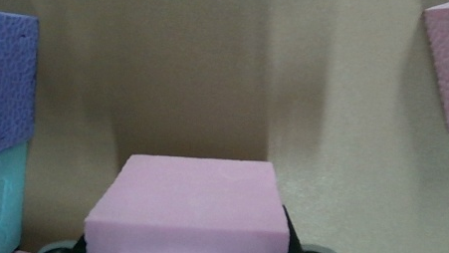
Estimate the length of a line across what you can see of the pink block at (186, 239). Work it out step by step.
True span ~ 6.0 cm
Edges: (86, 239), (288, 239)
Span in the image = 288 - 86 = 202 px
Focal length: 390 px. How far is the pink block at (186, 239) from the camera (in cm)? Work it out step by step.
Distance from the camera = focal length * true span / span in the image = 390 * 6.0 / 202 = 11.6 cm
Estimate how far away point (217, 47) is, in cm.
17.8
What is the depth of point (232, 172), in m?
0.151
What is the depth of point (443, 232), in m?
0.185
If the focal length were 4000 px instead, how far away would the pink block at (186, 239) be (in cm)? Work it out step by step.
Distance from the camera = focal length * true span / span in the image = 4000 * 6.0 / 202 = 118.8 cm
